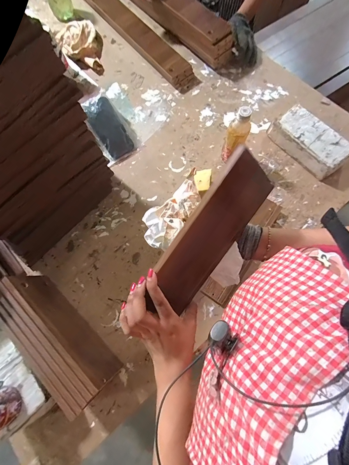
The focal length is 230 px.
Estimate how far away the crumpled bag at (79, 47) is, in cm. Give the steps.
Edges: (66, 23), (102, 75)
True span ≈ 22.4 cm
Span in pixels = sqrt((102 - 66)^2 + (75 - 23)^2) = 63 px
Depth = focal length * true span / span in pixels = 230 * 22.4 / 63 = 81.8 cm
